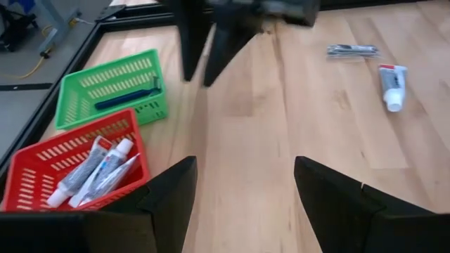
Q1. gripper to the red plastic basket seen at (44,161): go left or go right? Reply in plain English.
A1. From the hand's current position, the red plastic basket seen at (44,161) is to the left.

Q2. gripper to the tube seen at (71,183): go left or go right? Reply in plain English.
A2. From the hand's current position, the tube seen at (71,183) is to the left.

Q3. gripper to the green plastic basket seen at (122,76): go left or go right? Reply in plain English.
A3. From the hand's current position, the green plastic basket seen at (122,76) is to the left.

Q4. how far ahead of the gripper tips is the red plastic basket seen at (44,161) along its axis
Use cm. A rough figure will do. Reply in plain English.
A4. The gripper's remaining advance to be level with the red plastic basket seen at (44,161) is 17cm.

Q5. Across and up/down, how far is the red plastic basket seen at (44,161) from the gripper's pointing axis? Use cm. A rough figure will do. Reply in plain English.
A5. To center the red plastic basket seen at (44,161) on the tool axis, the gripper moves 25cm to the left and 9cm down.

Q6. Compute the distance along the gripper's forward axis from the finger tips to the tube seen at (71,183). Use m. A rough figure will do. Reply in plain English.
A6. The remaining forward travel before the fingers are even with the tube seen at (71,183) is 0.14m.

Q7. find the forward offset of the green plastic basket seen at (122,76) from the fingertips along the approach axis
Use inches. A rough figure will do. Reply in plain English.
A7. The forward distance from the fingertips along the gripper's axis to the green plastic basket seen at (122,76) is 11in.

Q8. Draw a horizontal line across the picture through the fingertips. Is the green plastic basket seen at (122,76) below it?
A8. No.

